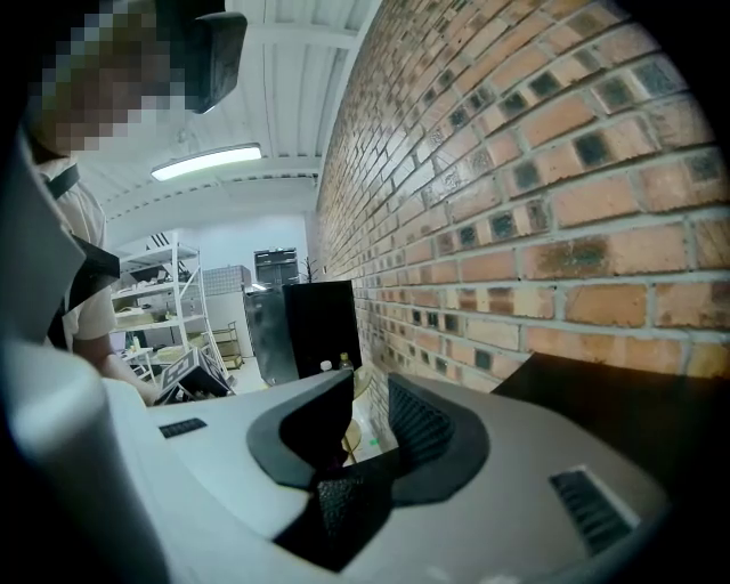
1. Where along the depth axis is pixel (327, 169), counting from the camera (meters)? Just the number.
1.429
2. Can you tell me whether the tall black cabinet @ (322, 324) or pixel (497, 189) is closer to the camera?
pixel (497, 189)
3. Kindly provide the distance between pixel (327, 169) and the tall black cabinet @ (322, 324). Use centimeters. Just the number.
149.5
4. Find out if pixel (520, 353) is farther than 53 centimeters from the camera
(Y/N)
N
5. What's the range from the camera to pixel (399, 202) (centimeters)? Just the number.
48.9
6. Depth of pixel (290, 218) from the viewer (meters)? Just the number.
3.387
